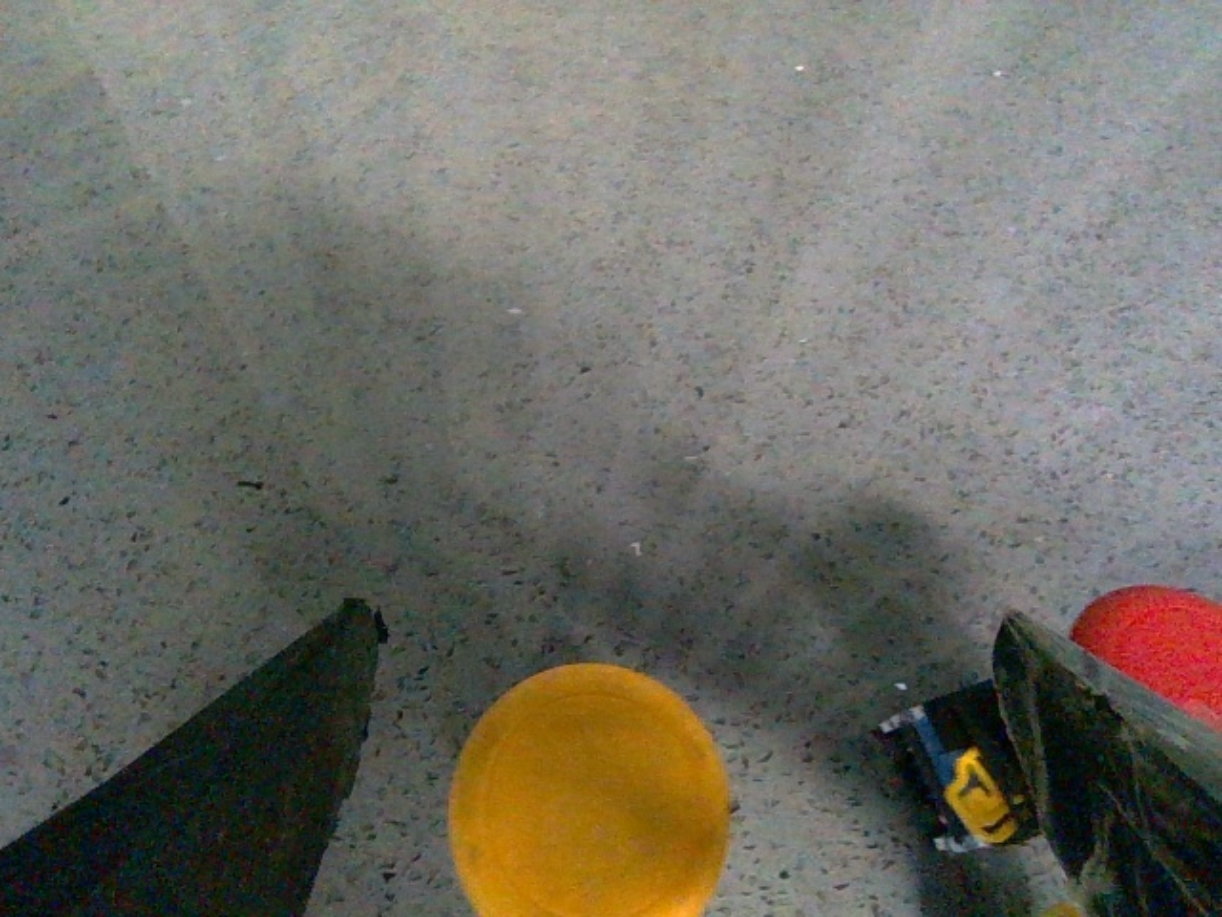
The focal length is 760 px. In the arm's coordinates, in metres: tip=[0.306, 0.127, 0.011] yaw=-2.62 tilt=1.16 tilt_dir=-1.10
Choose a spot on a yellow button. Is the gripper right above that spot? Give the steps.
Yellow button: pixel (589, 791)
Going straight down, the gripper lands at: (660, 661)
Offset right in the picture ≈ -0.010 m
Offset up in the picture ≈ -0.019 m
Picture right, in the arm's axes = (cos(yaw), sin(yaw)) = (cos(-2.62), sin(-2.62)) = (-0.867, -0.498)
Picture up, in the arm's axes = (-sin(yaw), cos(yaw)) = (0.498, -0.867)
Move = offset right × picture right + offset up × picture up = -0.010 × (-0.867, -0.498) + (-0.019) × (0.498, -0.867) = (-0.001, 0.021) m
Goal = tip + move = (0.306, 0.127) + (-0.001, 0.021) = (0.305, 0.148) m
Distance to move = √((-0.001)² + 0.021²) = 0.021 m
Lined up (within 0.02 m)? 0.021 ≥ 0.02, so no
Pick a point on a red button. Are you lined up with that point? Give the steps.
Red button: pixel (1156, 648)
Going straight down, the gripper lands at: (660, 661)
Offset right in the picture ≈ 0.078 m
Offset up in the picture ≈ 0.005 m
Picture right, in the arm's axes = (cos(yaw), sin(yaw)) = (cos(-2.62), sin(-2.62)) = (-0.867, -0.498)
Picture up, in the arm's axes = (-sin(yaw), cos(yaw)) = (0.498, -0.867)
Move = offset right × picture right + offset up × picture up = 0.078 × (-0.867, -0.498) + 0.005 × (0.498, -0.867) = (-0.065, -0.043) m
Goal = tip + move = (0.306, 0.127) + (-0.065, -0.043) = (0.241, 0.084) m
Distance to move = √((-0.065)² + (-0.043)²) = 0.078 m
Lined up (within 0.02 m)? 0.078 ≥ 0.02, so no
